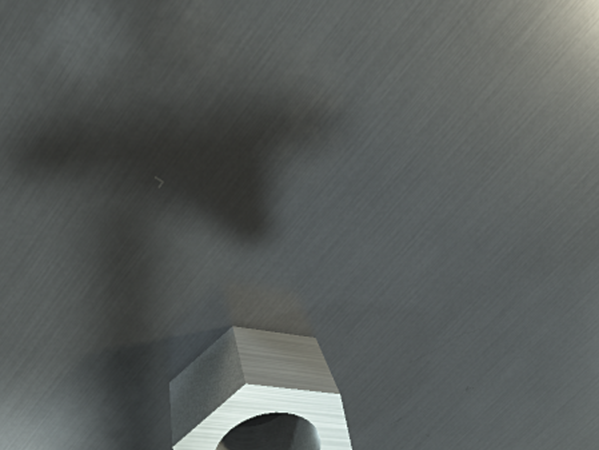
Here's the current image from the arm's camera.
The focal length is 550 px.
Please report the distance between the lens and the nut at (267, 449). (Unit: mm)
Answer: 120 mm
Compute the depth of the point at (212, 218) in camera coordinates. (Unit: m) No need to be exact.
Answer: 0.10 m
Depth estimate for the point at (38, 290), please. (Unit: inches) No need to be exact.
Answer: 4 in
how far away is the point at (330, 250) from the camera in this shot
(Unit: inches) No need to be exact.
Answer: 4 in
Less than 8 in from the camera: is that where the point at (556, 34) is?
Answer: yes
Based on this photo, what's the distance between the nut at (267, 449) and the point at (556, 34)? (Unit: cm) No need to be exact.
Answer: 10 cm
